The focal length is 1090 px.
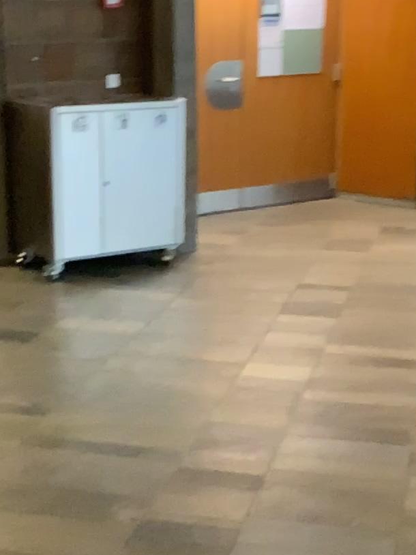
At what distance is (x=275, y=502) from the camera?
3.46m

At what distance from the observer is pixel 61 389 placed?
14.6 ft

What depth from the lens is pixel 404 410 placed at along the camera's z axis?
4255 millimetres

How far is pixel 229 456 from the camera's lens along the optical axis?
381 centimetres

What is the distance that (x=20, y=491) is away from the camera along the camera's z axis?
3510mm
